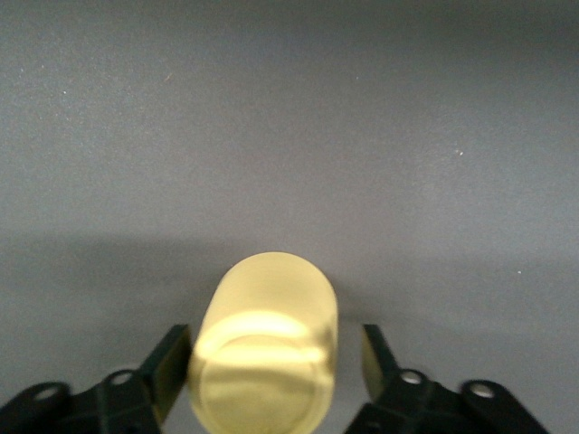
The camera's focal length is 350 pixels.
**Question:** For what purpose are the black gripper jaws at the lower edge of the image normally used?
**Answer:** They are normally used to grasp and hold objects.

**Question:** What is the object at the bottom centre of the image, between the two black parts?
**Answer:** It is a smooth, yellow, rounded cylindrical object that resembles a cup.

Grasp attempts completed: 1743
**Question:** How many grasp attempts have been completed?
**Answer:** 1743 grasp attempts

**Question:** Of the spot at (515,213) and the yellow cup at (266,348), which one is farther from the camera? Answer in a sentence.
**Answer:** When the yellow cup at (266,348) and the spot at (515,213) are compared by camera distance, the farther is the spot at (515,213).

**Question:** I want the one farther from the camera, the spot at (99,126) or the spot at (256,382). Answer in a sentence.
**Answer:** Between the spot at (256,382) and the spot at (99,126), the one that lies farther from the camera is the spot at (99,126).

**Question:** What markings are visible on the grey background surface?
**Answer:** Small, scattered pale specks

